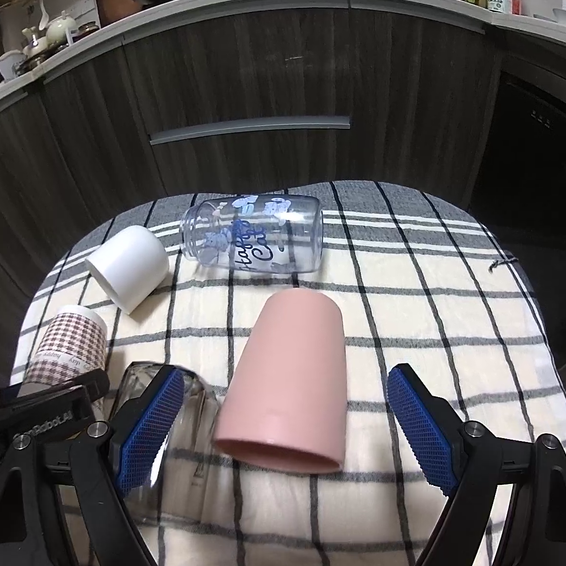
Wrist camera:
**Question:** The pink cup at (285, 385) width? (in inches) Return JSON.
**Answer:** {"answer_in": 2.5}

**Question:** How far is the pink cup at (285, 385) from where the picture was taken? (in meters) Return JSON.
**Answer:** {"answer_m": 0.142}

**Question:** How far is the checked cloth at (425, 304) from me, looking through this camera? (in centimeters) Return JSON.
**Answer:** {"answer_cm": 24.6}

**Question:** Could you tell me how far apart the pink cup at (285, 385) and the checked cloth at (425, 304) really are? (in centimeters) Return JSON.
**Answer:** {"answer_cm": 16.7}

